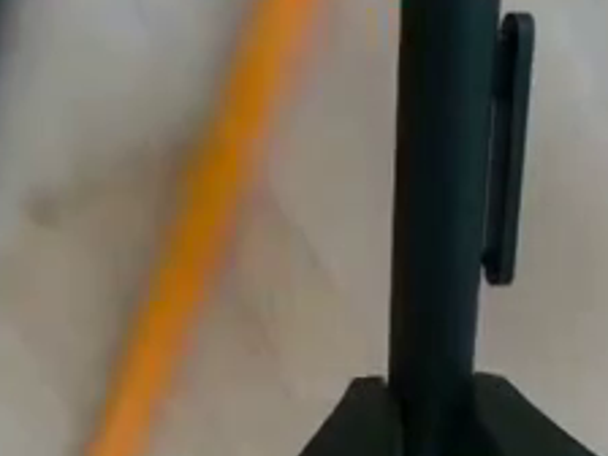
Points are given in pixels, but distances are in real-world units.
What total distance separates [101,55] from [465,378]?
71mm

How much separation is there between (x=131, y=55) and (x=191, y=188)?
0.021 metres

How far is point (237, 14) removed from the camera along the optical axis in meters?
0.129

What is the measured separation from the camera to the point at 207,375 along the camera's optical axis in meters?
0.138

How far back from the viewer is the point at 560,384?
134mm

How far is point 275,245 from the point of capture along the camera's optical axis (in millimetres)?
134

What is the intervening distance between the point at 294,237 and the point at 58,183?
0.036m

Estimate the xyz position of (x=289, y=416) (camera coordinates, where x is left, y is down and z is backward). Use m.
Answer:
(0.002, 0.030, -0.138)

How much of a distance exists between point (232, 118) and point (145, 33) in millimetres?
17

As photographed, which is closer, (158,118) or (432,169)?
(432,169)

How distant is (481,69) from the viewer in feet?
0.301

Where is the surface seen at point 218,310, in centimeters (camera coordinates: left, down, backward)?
(1.3, 1.3, -13.6)

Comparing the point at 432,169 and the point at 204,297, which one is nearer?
the point at 432,169

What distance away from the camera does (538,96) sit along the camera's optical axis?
0.127 meters

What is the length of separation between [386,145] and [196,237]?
0.031 metres

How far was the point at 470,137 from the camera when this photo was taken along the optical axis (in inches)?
3.64

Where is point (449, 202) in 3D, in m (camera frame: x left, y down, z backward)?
(-0.015, -0.003, -0.093)

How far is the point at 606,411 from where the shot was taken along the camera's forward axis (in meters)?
0.135

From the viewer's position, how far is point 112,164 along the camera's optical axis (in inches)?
5.27
